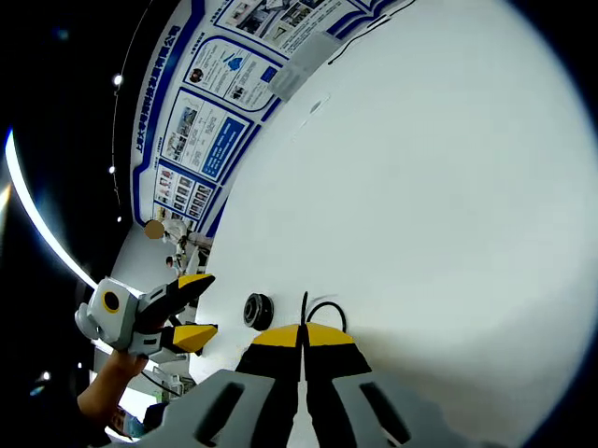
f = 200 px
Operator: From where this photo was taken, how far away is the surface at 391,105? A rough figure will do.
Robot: Roughly 171 mm
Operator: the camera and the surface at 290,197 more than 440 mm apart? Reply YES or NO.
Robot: NO
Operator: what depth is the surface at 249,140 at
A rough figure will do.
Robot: Roughly 2205 mm
